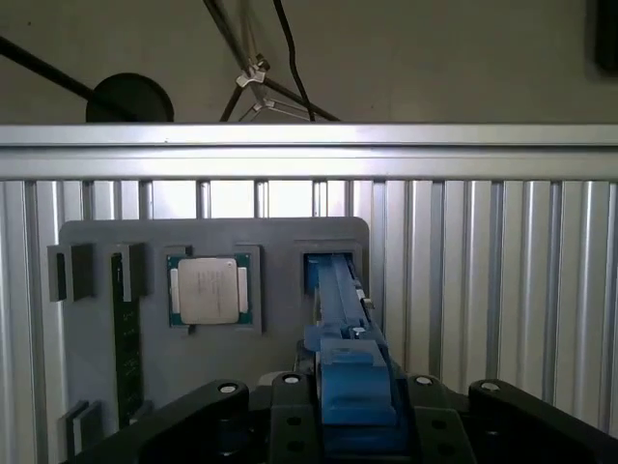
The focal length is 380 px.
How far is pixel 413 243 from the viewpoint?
26.5cm

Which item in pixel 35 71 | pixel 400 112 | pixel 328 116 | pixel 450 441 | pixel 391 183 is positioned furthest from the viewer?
pixel 400 112

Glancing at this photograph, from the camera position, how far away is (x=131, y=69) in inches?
40.36

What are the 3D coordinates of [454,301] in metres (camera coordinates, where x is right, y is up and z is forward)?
(0.101, -0.044, 0.265)

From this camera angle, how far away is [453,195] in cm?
26.5

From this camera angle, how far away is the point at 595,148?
267mm

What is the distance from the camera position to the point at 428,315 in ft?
0.87

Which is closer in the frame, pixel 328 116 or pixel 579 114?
pixel 328 116

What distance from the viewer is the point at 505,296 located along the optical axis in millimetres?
265

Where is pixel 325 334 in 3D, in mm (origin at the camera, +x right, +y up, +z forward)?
(6, -35, 137)

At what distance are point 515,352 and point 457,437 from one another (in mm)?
216

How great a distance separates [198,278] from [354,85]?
0.92 m

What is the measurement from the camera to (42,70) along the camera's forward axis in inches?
28.33

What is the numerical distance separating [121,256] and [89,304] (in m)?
0.05

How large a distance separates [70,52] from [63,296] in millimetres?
1074

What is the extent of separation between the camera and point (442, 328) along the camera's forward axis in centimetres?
26.4

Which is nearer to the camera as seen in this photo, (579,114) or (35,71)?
(35,71)

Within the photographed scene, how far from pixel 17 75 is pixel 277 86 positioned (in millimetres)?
800

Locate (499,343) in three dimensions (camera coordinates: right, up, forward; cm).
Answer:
(13.3, -7.4, 26.5)

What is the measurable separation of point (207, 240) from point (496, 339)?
0.21 meters

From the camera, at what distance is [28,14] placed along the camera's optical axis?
3.374ft

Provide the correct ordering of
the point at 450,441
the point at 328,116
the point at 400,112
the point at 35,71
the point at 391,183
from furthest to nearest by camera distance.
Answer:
the point at 400,112
the point at 328,116
the point at 35,71
the point at 391,183
the point at 450,441

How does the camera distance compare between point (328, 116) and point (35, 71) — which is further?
point (328, 116)
